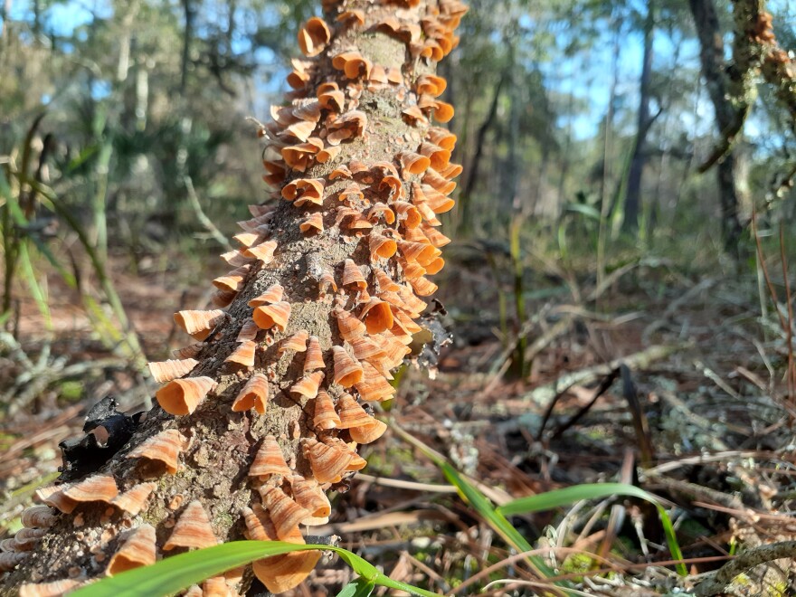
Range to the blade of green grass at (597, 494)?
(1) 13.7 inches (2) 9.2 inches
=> 2
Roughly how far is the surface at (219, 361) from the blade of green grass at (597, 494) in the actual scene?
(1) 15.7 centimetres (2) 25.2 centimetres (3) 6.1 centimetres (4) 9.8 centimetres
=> 1
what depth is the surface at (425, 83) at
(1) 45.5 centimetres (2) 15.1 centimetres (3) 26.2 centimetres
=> 3
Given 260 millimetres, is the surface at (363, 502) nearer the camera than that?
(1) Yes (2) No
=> 2
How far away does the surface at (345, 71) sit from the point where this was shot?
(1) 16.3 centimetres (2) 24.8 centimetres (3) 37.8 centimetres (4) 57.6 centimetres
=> 2
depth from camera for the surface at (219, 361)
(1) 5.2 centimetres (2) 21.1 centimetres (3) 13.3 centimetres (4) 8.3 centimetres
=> 2
